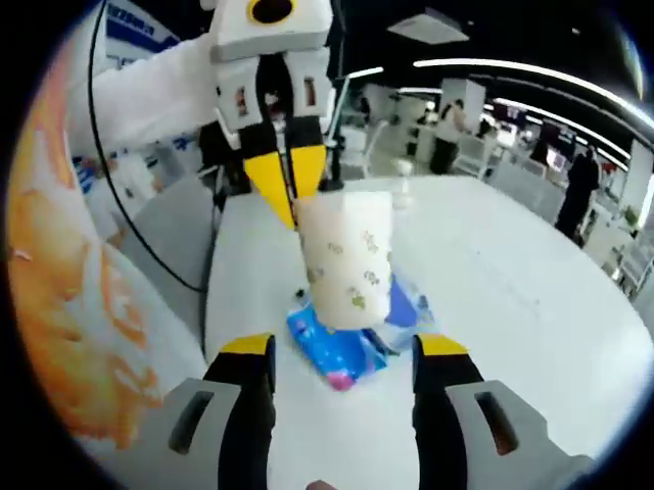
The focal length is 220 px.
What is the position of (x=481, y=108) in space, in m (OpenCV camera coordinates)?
(2.506, -2.288, 2.622)

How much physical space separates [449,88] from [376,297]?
14.589ft

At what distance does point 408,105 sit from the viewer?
3.498 meters

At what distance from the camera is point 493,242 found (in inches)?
18.89

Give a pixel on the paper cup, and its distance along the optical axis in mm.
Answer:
[349, 260], 111 mm

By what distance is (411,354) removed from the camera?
25.6cm

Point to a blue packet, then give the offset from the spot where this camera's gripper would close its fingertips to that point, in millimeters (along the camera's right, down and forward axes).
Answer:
[353,342], offset (8, 73, 120)

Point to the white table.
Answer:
(531, 306)

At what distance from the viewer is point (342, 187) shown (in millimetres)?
720

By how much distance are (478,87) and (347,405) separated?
174.34 inches

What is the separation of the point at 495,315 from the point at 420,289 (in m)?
0.156

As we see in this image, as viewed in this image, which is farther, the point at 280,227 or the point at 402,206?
the point at 280,227

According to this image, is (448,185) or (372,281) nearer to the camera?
(372,281)

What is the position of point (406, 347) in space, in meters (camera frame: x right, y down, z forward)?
(0.081, 0.128, 0.225)

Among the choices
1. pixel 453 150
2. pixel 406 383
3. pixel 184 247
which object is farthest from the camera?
pixel 453 150

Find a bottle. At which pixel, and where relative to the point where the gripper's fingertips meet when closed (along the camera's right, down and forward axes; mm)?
[402, 192], offset (117, -150, 285)

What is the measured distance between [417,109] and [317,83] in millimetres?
4354

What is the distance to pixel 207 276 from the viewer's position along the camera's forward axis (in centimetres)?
39.6

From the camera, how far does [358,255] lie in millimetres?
111

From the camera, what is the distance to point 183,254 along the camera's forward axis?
33.2 centimetres

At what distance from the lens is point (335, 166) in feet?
2.762
